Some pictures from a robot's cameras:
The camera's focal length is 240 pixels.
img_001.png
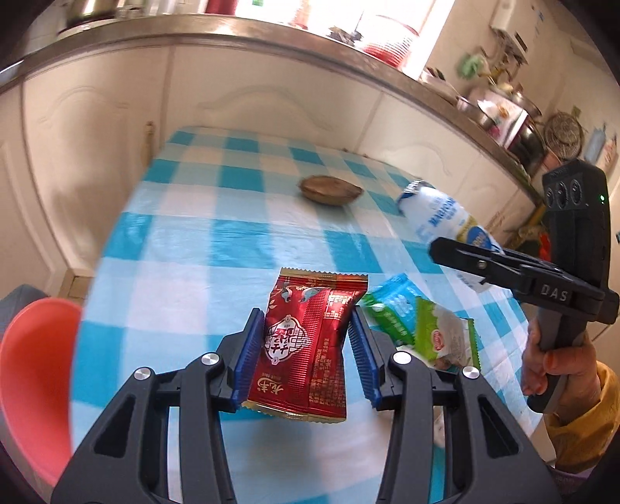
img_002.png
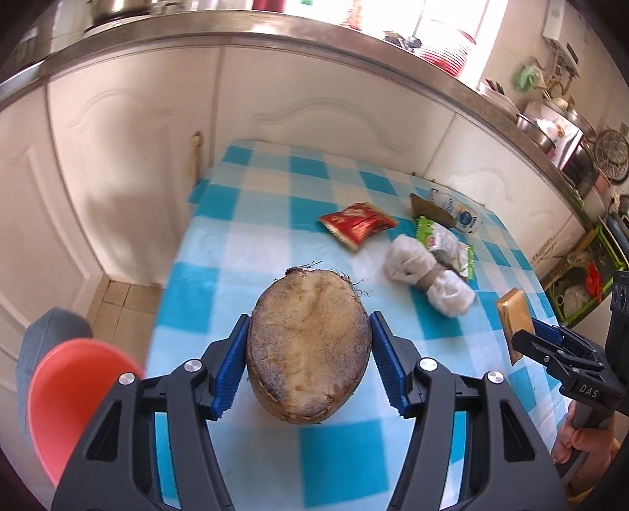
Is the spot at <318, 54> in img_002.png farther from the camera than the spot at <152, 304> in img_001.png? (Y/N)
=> Y
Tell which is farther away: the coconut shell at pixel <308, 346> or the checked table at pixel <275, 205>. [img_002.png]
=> the checked table
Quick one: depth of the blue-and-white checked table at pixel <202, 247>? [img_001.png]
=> approx. 0.184 metres
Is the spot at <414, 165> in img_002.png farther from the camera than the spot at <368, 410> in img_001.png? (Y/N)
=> Y
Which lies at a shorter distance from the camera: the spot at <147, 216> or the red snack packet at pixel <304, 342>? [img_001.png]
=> the red snack packet at pixel <304, 342>
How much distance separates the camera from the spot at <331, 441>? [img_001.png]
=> approx. 0.111 metres
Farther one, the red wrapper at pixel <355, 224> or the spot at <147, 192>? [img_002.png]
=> the spot at <147, 192>
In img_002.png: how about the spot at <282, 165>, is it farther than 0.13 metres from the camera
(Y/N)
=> Y
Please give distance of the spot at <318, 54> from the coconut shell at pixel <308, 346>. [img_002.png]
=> approx. 0.368 metres
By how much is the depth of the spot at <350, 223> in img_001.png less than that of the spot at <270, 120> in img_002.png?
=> 0.060 metres
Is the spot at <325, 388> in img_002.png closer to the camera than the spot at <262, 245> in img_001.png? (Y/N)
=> Y
